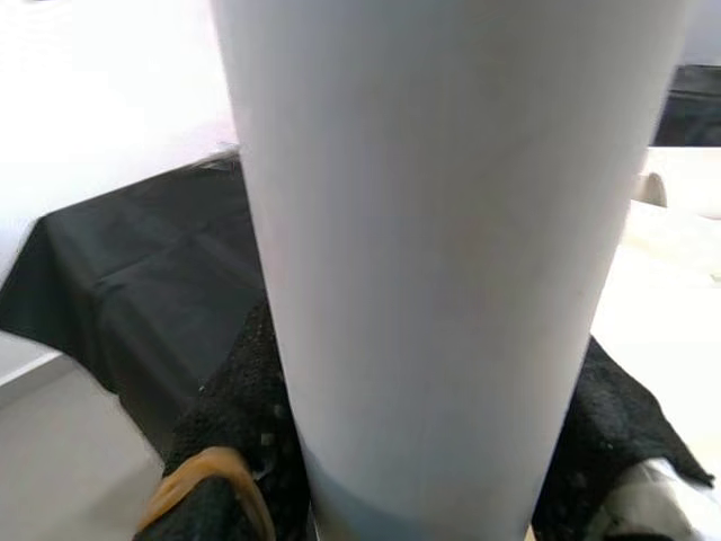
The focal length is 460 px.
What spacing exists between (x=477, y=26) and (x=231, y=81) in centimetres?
2.7

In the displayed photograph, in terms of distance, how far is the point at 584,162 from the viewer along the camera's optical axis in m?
0.046

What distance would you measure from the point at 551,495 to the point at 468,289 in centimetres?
3.2

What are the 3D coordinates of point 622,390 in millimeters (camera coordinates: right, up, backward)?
(35, -17, -60)

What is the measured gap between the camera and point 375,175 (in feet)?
0.146

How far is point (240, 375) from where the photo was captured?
0.205 ft

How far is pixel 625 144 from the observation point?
46 mm

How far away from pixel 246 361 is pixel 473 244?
1.44 inches

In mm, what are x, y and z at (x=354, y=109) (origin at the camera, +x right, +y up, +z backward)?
(-1, 14, -42)

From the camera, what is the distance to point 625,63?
42 mm

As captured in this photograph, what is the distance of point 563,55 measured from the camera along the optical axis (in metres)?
0.040

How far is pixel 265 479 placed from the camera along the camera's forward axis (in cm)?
5.6

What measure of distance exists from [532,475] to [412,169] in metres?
0.042

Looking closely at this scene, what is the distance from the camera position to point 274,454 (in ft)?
0.188

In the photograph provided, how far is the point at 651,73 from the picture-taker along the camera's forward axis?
0.143 ft

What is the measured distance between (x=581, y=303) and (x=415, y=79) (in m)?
0.034

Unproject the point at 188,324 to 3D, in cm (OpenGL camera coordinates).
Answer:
(-10.0, -3.4, -26.3)

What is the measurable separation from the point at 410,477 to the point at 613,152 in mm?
42
